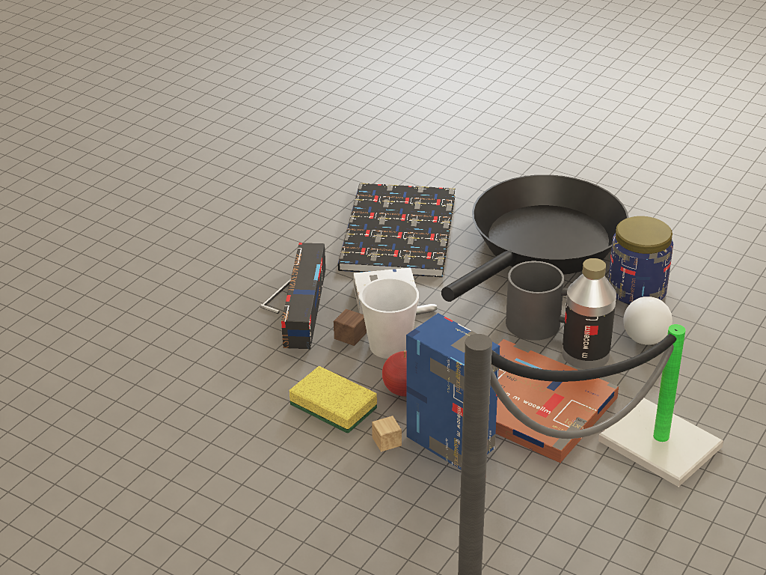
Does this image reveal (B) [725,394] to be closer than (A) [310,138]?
Yes

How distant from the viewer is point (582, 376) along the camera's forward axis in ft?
4.740

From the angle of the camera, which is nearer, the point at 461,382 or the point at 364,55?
the point at 461,382

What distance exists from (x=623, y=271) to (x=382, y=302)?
1.147 feet

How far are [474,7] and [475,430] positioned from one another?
164.2 centimetres

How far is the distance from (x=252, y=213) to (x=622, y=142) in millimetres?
661

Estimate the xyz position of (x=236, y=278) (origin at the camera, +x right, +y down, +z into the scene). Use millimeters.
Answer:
(-220, -14, 2009)

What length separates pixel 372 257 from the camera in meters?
2.023

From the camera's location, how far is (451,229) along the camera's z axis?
210.9 centimetres

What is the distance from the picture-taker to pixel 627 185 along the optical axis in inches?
87.01

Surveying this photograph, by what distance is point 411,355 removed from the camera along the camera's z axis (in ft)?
5.358

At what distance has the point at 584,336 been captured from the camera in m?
1.793

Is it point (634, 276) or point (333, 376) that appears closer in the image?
point (333, 376)

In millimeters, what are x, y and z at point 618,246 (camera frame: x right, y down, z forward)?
(335, -58, 1906)

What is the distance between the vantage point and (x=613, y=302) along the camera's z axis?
1.774 metres

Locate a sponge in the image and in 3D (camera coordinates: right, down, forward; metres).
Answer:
(333,399), at (-0.065, 0.145, 1.741)

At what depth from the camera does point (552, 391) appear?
69.15 inches

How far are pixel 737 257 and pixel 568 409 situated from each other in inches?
18.82
